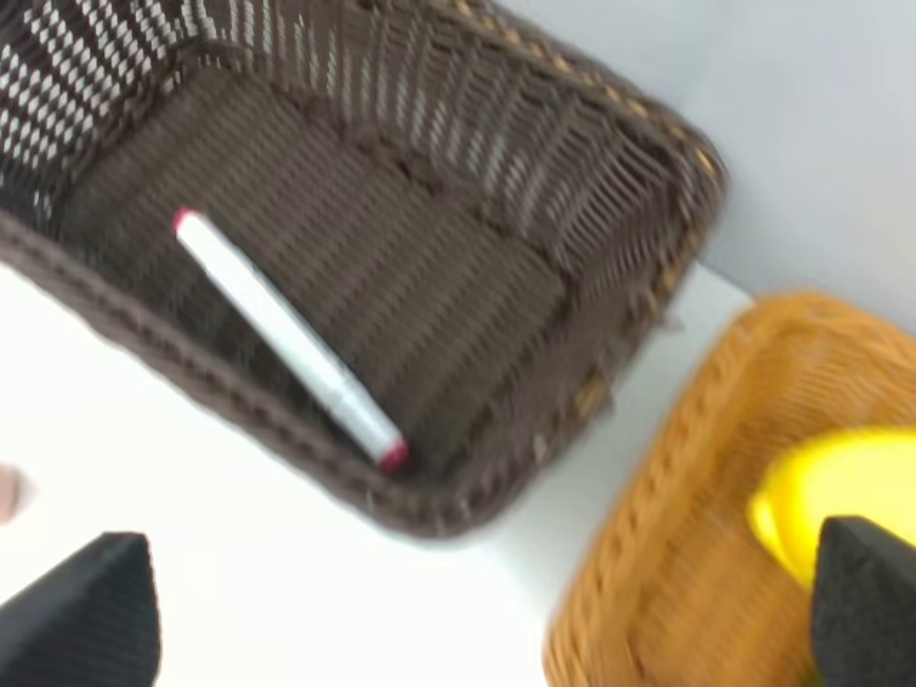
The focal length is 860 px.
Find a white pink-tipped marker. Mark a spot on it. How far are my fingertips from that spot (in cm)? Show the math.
Where the fingertips would meet: pixel (488, 571), depth ≈ 12.0 cm
White pink-tipped marker: pixel (288, 337), depth ≈ 39.1 cm
Ahead = object depth - fingertip depth = 39.1 - 12.0 = 27.1 cm
Right of the fingertips ≈ -8.0 cm
Down from the fingertips ≈ -3.6 cm
Straight-line distance = √(ahead² + right² + down²) = √(27.1² + (-8.0)² + (-3.6)²) = 28.5 cm
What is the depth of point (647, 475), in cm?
32.5
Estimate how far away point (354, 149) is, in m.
0.45
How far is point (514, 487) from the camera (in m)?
0.29
